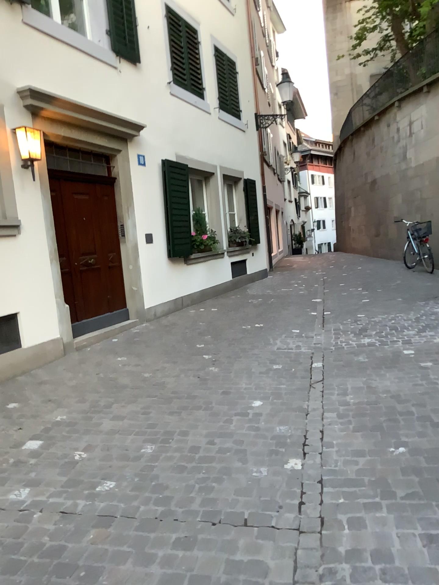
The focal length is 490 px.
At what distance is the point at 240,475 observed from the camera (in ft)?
8.52

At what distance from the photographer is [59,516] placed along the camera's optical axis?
2312 millimetres

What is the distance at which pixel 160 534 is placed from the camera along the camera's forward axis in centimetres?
213

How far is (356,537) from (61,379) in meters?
3.10

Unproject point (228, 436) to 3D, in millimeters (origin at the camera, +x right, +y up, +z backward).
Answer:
(65, -956, -3084)

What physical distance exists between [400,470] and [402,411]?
0.77 m

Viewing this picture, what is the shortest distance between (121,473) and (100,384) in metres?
1.60

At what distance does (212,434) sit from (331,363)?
1685 mm

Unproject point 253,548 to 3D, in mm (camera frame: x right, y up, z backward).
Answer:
(147, -1090, -2016)

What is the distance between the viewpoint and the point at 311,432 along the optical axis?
3.07 metres

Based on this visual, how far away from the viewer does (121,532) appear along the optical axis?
216 cm

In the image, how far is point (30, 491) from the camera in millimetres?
2559

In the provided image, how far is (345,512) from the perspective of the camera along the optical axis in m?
2.20

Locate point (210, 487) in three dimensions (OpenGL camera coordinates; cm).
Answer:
(-4, -103, -249)

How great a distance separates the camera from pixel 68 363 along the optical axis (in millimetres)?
4910

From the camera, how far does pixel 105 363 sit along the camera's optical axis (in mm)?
4828

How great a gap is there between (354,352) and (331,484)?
7.78ft
